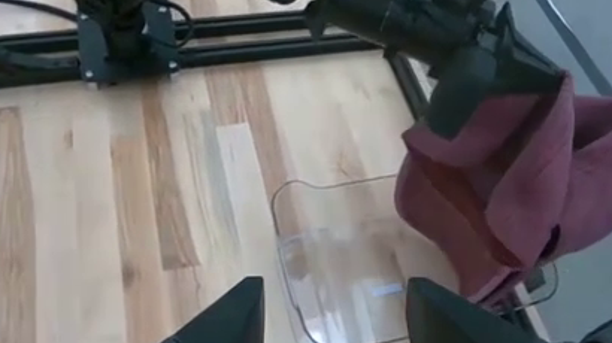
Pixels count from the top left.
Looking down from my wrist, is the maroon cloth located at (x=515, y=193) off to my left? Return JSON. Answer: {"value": false}
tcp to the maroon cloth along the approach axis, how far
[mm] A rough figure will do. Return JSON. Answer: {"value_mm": 271}
